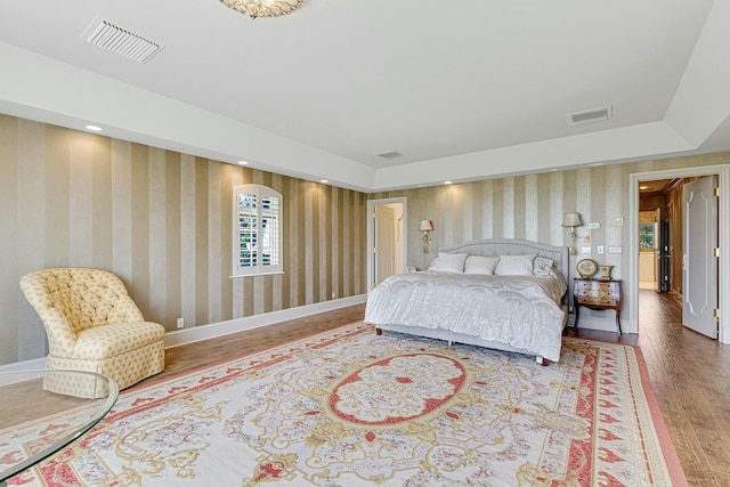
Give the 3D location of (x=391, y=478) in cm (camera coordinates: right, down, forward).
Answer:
(14, 125, 182)

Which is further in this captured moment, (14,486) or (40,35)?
(40,35)

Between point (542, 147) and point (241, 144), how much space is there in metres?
4.40

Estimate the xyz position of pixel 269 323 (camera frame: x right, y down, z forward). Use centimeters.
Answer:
(-153, 128, 552)

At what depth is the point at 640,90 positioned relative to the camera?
3.50 metres

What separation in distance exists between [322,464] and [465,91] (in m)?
3.50

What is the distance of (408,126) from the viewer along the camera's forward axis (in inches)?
181

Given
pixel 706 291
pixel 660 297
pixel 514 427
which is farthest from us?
pixel 660 297

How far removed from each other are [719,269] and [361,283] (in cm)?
566

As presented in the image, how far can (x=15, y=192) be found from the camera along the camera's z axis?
323 centimetres

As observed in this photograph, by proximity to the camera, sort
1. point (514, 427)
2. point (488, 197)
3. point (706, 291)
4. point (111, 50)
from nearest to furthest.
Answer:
point (514, 427)
point (111, 50)
point (706, 291)
point (488, 197)

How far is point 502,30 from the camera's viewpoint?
2.55 m

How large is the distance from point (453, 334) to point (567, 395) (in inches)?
57.1

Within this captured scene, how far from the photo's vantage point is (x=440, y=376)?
127 inches

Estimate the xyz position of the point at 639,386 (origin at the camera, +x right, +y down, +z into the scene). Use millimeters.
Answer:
(2383, 1239, 2979)

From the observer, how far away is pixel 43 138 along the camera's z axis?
134 inches

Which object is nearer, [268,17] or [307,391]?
[268,17]

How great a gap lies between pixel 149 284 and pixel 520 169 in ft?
18.0

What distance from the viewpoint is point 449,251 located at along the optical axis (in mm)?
6445

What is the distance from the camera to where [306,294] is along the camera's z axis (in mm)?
6223

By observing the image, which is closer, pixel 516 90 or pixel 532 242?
pixel 516 90

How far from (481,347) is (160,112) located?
4.52 metres

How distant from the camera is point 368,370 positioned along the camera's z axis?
340 cm
